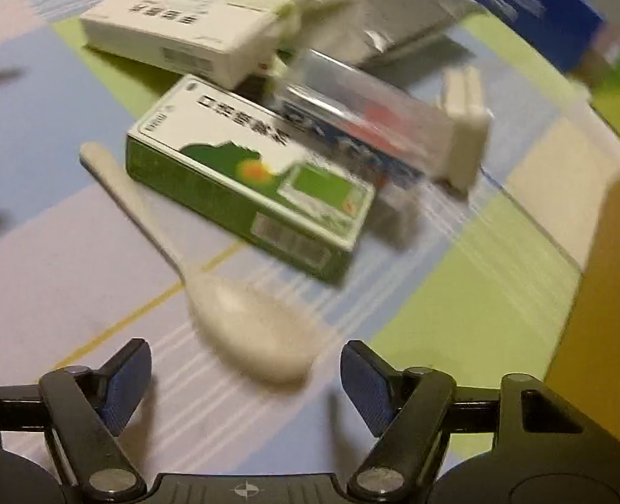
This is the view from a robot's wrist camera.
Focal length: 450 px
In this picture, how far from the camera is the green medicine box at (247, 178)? The green medicine box at (247, 178) sits about 7.8 inches away.
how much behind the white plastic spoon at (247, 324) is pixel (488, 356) 1.9 inches farther.
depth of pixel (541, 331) I'd say 9.9 inches.
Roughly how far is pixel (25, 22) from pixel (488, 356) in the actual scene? roughly 14.5 inches
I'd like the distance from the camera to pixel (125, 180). Roughly 8.3 inches.
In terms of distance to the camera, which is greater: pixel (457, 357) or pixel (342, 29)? Pixel (342, 29) is the more distant one.
